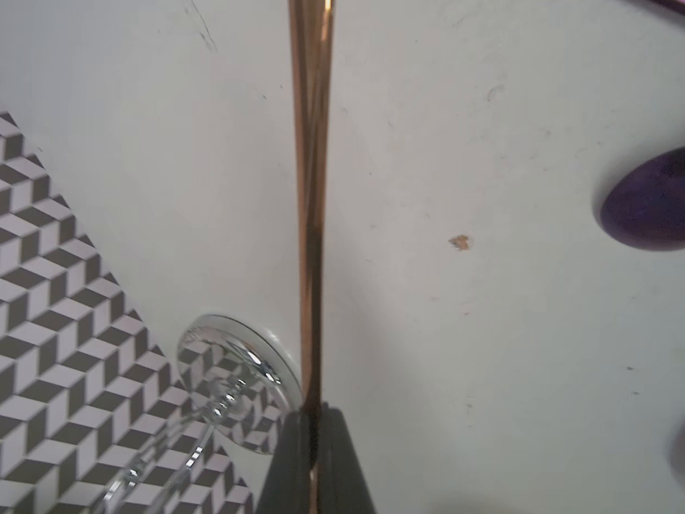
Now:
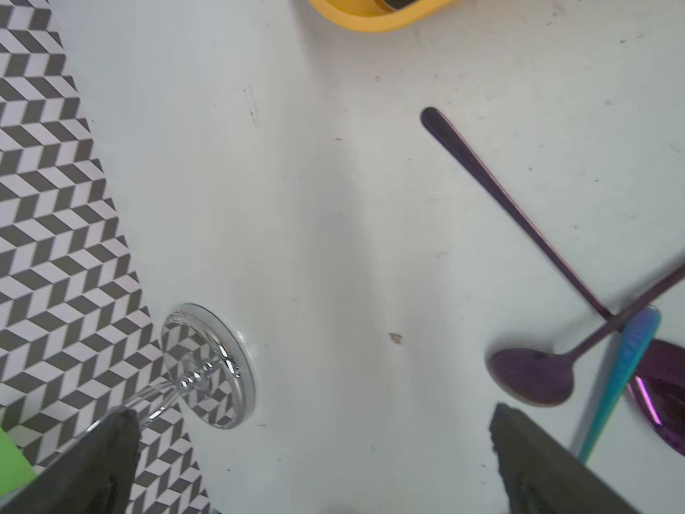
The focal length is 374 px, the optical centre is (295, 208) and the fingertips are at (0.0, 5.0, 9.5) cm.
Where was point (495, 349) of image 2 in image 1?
[606, 191]
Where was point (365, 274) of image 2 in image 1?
[397, 175]
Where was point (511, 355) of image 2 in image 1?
[634, 188]
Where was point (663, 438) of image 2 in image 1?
out of view
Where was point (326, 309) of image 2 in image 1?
[361, 249]
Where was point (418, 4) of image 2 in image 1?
out of view
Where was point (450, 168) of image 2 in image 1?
out of view
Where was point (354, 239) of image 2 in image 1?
[370, 135]
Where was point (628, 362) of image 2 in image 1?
out of view
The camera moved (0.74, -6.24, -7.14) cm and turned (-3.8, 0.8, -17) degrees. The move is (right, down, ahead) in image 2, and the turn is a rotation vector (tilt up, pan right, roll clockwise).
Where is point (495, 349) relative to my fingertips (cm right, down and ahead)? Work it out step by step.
Match in image 1: (606, 191)
Lens distortion: small
Corrected for the turn = (606, 191) rotated by (3.8, -0.8, 17) degrees = (592, 257)
Parallax in x = 592 - 495 = 97 px
Pixels from centre = 592 - 295 = 297 px
Depth = (focal length * move right - pixels from centre * move ahead) / parallax = (374 * 0.74 - 297 * (-7.14)) / 97 = (276.76 - (-2120.58)) / 97 = 2397.34 / 97 = 24.7 cm
Right of the camera ~ 13.1 cm
Down from the camera ~ 8.7 cm
Offset = (right, down, depth) - fingertips = (13.1, 8.7, 24.7) - (0.0, 5.0, 9.5) = (13.1, 3.7, 15.2) cm
Between the fingers? no
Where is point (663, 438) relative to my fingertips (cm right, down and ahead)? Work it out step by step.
Match in image 1: out of view, so can't triangulate
Estimated depth ~ 18.7 cm
Right of the camera ~ 18.5 cm
Down from the camera ~ 10.8 cm
Offset = (right, down, depth) - fingertips = (18.5, 10.8, 18.7) - (0.0, 5.0, 9.5) = (18.5, 5.8, 9.2) cm
Between the fingers? no
